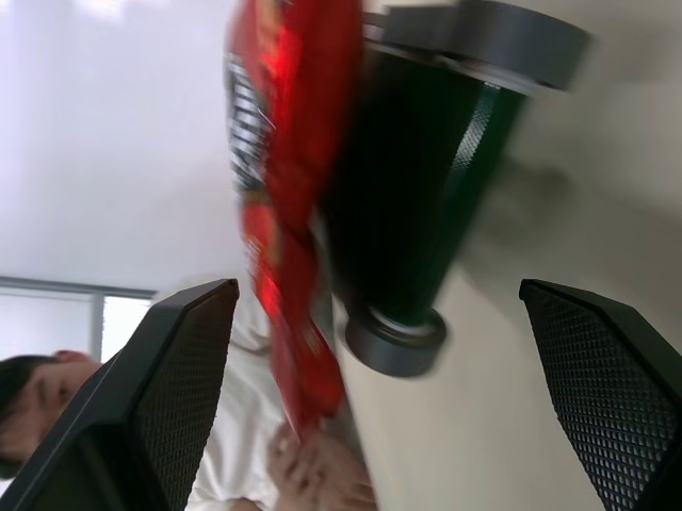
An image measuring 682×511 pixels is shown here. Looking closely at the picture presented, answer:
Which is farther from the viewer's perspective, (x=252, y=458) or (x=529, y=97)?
(x=252, y=458)

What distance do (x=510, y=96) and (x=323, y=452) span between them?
555mm

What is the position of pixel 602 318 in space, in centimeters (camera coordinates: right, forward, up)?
(4.6, 7.4, -1.1)

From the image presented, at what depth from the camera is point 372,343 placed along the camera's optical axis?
0.14m

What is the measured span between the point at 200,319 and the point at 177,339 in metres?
0.01

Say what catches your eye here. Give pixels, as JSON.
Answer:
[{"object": "bag", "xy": [287, 159]}]

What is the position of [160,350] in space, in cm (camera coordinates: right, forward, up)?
(-2.8, 6.6, -1.5)

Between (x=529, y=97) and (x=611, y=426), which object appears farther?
(x=529, y=97)

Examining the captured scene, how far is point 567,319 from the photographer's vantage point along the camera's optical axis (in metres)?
0.08

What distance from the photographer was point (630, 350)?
2.64 inches

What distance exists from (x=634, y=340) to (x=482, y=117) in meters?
0.06

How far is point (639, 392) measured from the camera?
0.210ft

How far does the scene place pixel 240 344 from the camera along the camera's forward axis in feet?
2.53

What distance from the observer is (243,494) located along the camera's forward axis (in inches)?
31.11

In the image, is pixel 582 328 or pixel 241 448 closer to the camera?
pixel 582 328

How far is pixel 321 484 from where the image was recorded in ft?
1.82

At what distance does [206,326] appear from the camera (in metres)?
0.08

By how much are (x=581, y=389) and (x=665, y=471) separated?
0.76 inches
